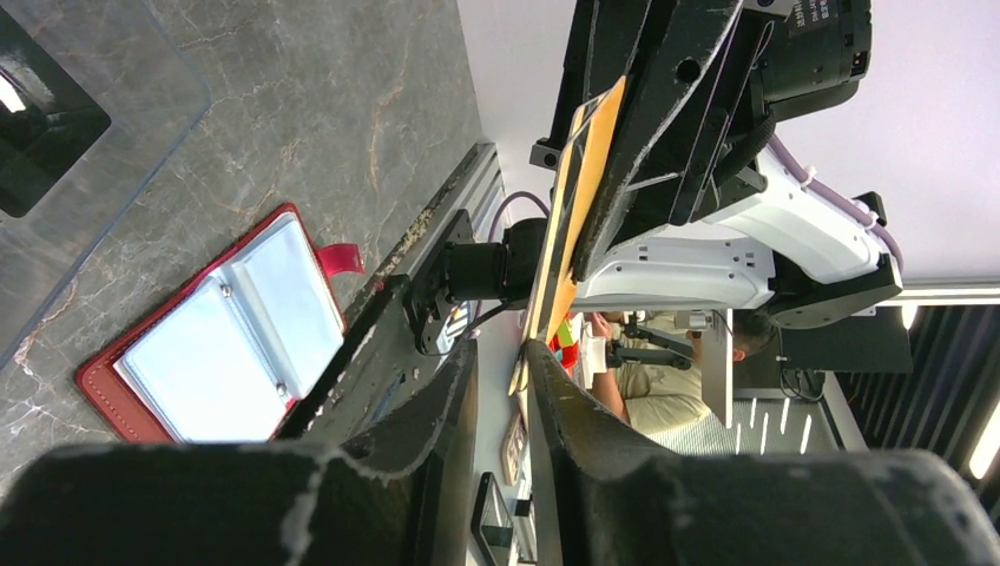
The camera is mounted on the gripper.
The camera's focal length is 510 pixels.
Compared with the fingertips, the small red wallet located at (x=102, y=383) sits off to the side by 6in left.
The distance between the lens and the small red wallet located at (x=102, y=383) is 8in.
